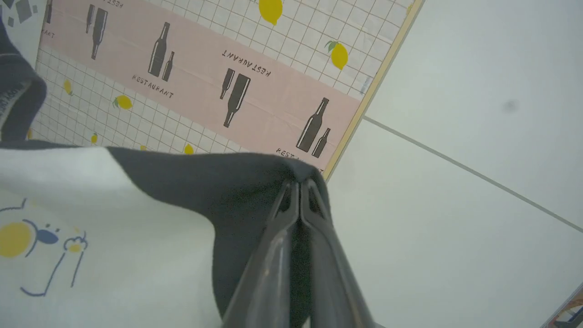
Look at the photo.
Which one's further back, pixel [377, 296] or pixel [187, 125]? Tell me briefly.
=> Pixel [377, 296] is the farther one.
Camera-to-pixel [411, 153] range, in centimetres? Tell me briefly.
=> Looks like 86.0 cm.
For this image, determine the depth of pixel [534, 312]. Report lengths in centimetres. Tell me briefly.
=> The depth is 91.8 cm.
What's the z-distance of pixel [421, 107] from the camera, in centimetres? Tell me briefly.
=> 82.4 cm.
